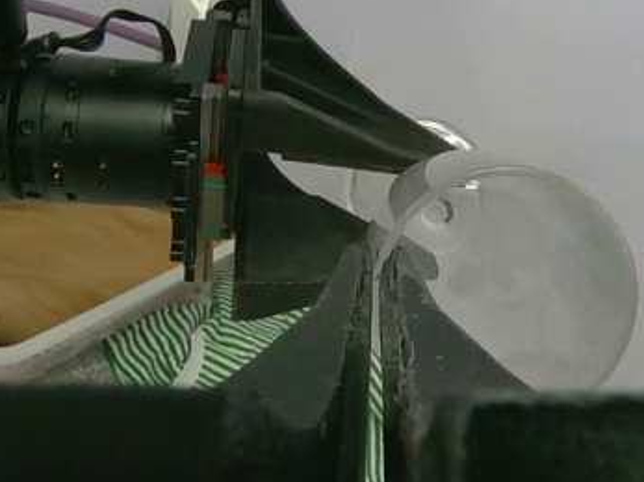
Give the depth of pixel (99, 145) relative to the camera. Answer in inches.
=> 9.7 inches or so.
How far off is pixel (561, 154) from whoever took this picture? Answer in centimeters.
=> Approximately 57.4 centimeters.
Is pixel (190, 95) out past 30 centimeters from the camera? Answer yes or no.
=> no
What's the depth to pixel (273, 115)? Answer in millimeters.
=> It's about 224 millimeters away.
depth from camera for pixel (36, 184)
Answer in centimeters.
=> That's 25.3 centimeters.
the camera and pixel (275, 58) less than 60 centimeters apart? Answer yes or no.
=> yes
